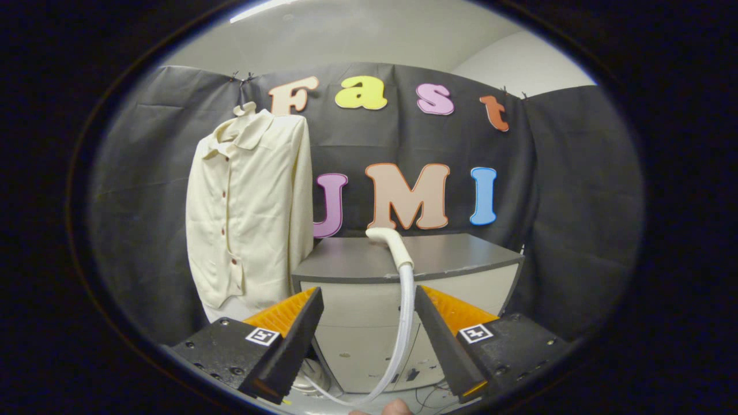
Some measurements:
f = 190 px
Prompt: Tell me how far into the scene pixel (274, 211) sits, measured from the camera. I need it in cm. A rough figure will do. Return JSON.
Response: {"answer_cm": 36}

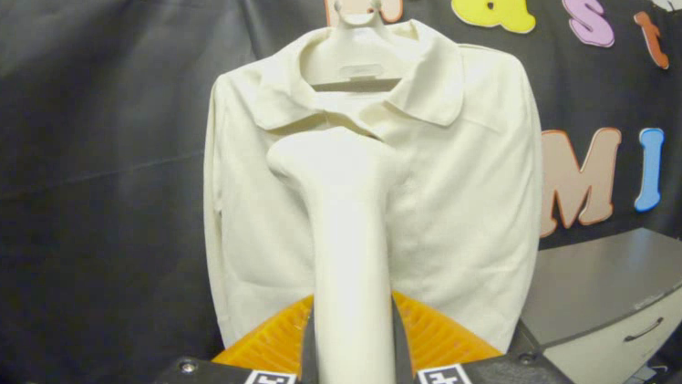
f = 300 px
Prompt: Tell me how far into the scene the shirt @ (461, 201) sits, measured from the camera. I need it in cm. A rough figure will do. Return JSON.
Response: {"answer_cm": 29}

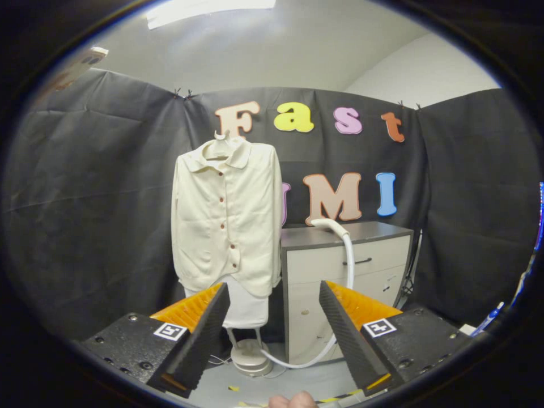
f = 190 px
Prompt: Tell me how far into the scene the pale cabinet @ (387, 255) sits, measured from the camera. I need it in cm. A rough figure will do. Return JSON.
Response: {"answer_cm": 58}

